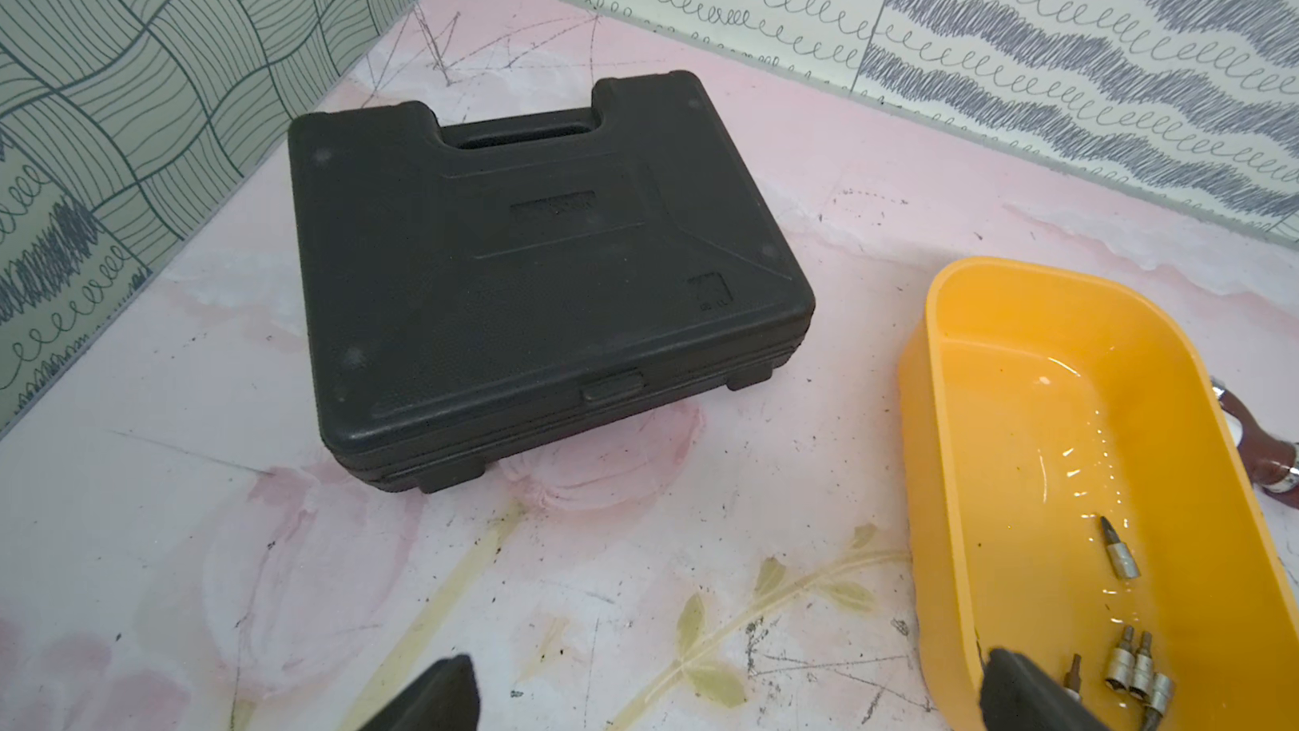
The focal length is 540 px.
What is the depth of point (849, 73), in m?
0.483
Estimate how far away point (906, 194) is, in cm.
41.9
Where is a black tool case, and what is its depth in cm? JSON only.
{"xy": [550, 267], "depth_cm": 25.7}
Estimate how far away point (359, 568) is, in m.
0.245
